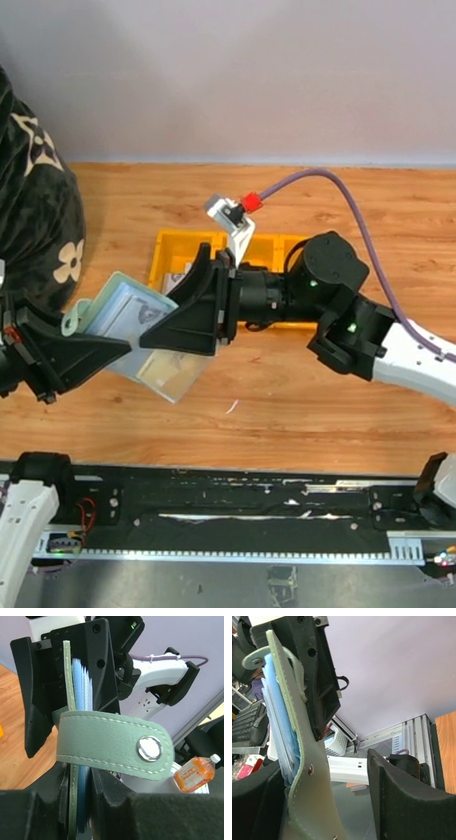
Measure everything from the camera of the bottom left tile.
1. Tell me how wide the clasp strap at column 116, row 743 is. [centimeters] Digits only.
2.2
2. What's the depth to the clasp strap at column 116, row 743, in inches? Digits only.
3.1
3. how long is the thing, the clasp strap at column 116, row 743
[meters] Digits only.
0.050
